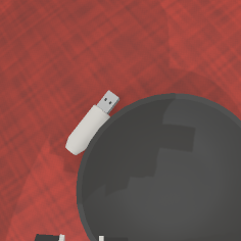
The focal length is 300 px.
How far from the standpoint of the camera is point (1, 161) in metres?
0.19

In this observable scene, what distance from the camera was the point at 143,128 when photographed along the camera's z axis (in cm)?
16.9

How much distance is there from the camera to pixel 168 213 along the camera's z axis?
0.17m

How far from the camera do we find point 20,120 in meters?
0.19

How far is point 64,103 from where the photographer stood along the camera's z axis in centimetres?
19.0

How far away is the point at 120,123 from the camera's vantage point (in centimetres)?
16.1

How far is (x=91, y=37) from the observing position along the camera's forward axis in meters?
0.20

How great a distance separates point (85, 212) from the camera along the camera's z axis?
0.15m
